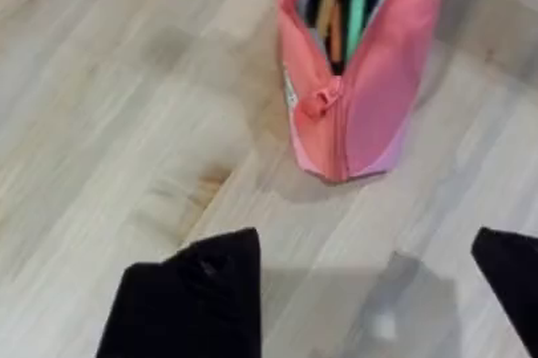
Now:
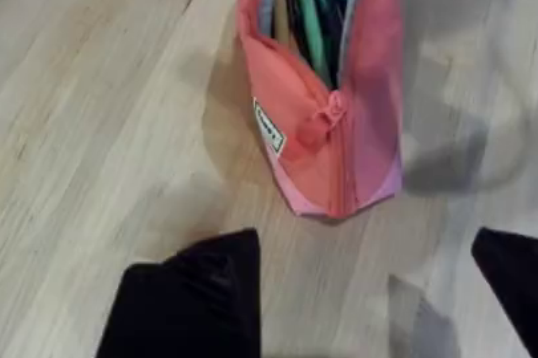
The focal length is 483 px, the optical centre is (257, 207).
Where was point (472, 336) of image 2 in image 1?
[422, 303]
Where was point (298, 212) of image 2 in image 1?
[302, 168]
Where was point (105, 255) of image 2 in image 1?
[141, 168]
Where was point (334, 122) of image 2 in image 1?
[329, 102]
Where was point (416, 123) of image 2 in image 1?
[435, 108]
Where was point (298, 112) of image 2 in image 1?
[305, 86]
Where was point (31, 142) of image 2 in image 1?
[101, 63]
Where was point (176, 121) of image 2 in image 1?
[221, 66]
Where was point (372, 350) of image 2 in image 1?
[333, 293]
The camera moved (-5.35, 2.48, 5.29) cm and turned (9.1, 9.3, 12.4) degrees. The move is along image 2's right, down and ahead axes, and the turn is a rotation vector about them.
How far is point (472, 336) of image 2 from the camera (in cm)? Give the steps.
In image 1: (422, 303)
Lens distortion: small
With the camera's turn undone = (422, 303) rotated by (-9.1, -9.3, -12.4) degrees = (368, 349)
Shift in x = 368 − 472 = -104 px
Pixels from centre = 368 − 257 = 111 px
Depth = (focal length × move right − pixels from centre × move ahead) / shift = (483 × (-5.35) − 111 × 5.29) / (-104) = (-2584.05 − 587.19) / (-104) = -3171.24 / (-104) = 30.5 cm
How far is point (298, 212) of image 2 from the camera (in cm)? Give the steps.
In image 1: (302, 168)
Lens distortion: small
With the camera's turn undone = (302, 168) rotated by (-9.1, -9.3, -12.4) degrees = (223, 244)
Shift in x = 223 − 298 = -75 px
Pixels from centre = 223 − 257 = -34 px
Depth = (focal length × move right − pixels from centre × move ahead) / shift = (483 × (-5.35) − (-34) × 5.29) / (-75) = (-2584.05 − (-179.86)) / (-75) = -2404.19 / (-75) = 32.1 cm
